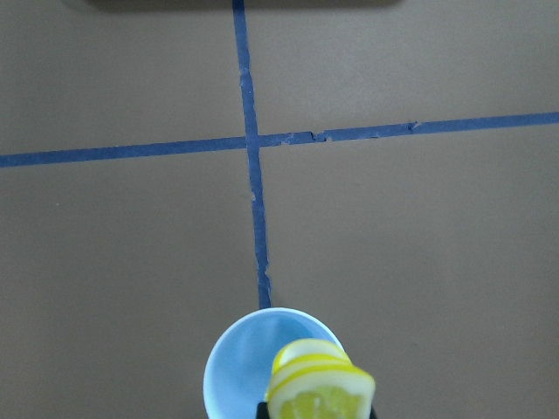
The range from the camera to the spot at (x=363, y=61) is 33.6 cm.
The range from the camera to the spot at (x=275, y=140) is 32.1 cm.
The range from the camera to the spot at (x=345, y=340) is 29.5 cm.
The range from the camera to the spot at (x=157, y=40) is 33.3 cm.
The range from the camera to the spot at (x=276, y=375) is 15.1 cm.
